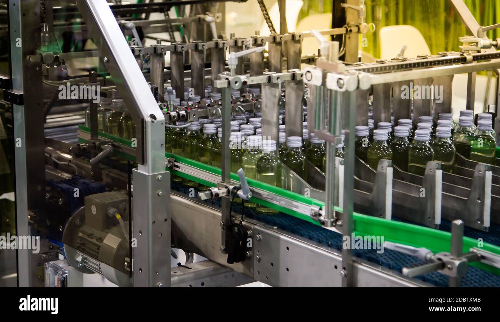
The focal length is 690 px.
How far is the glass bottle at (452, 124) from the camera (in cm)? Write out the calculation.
Edges: (452, 113), (452, 135)
True size ≈ 7.5 cm
Size in pixels = 135 − 113 = 22 px
Distance = focal length × true size ÷ size in pixels = 690 × 7.5 ÷ 22 = 235.2 cm
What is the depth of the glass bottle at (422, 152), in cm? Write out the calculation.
Edges: (424, 130), (418, 175)
True size ≈ 14.7 cm
Size in pixels = √((424 − 418)² + (175 − 130)²) = 45 px
Distance = focal length × true size ÷ size in pixels = 690 × 14.7 ÷ 45 = 225.4 cm
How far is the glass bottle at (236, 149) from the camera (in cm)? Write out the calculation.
Edges: (236, 131), (236, 172)
True size ≈ 13.9 cm
Size in pixels = 172 − 131 = 41 px
Distance = focal length × true size ÷ size in pixels = 690 × 13.9 ÷ 41 = 233.9 cm
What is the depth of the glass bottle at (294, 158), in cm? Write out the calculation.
Edges: (300, 136), (299, 176)
True size ≈ 12.8 cm
Size in pixels = √((300 − 299)² + (176 − 136)²) = 40 px
Distance = focal length × true size ÷ size in pixels = 690 × 12.8 ÷ 40 = 220.8 cm
